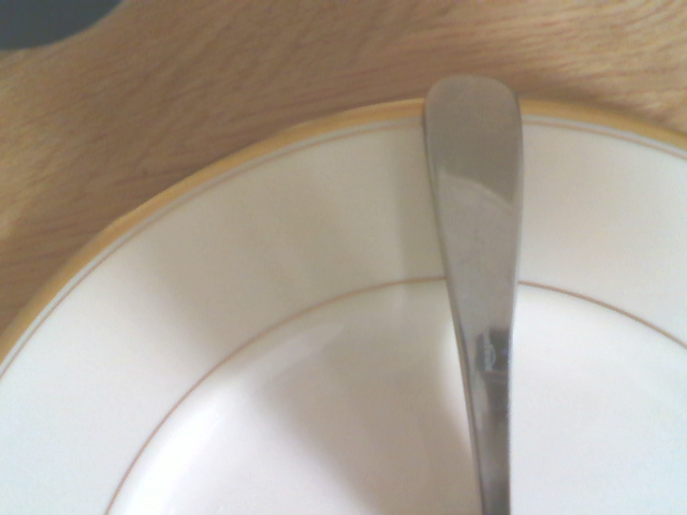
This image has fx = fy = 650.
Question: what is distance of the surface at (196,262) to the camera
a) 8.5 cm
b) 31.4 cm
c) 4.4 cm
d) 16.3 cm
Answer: d

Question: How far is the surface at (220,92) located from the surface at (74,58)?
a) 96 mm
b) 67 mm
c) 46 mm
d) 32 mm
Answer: c

